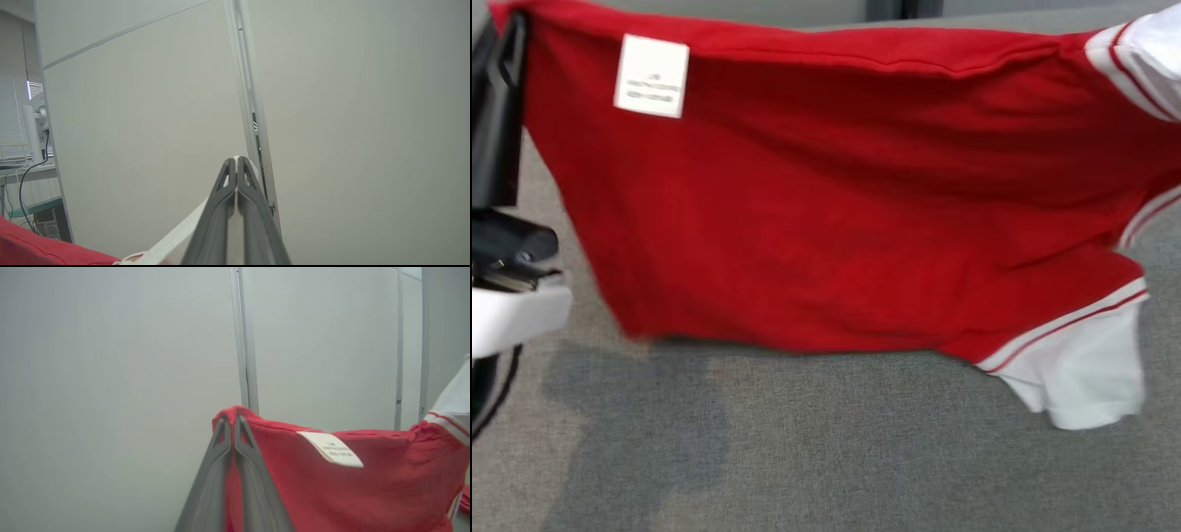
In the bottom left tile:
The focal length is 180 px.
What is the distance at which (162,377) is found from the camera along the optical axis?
559 mm

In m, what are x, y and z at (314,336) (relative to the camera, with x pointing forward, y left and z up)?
(0.763, -0.340, 0.303)

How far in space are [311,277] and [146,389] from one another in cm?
75.3

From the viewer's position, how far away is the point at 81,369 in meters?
0.465

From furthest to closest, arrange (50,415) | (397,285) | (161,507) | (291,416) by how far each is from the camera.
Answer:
1. (397,285)
2. (291,416)
3. (161,507)
4. (50,415)

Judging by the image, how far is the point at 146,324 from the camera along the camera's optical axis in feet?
1.712

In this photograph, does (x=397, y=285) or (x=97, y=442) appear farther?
(x=397, y=285)

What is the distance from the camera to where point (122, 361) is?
1.663ft

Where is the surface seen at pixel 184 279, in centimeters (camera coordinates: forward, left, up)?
(54.5, 15.9, 39.7)

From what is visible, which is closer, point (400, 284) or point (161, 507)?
point (161, 507)

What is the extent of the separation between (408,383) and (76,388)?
58.88 inches

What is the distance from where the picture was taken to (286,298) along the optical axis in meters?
0.679

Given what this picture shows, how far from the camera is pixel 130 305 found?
0.497 meters

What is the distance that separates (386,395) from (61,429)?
4.753 ft

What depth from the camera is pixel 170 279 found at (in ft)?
1.739

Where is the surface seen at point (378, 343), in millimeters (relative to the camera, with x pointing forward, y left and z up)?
(907, -743, 329)

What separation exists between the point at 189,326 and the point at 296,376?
470 millimetres

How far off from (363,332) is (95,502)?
4.136 ft

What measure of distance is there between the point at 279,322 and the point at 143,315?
1.568ft

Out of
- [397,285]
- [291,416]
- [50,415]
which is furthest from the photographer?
[397,285]

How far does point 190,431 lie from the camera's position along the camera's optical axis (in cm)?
60.7

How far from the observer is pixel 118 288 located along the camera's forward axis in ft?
1.567

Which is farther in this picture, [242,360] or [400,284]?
[400,284]
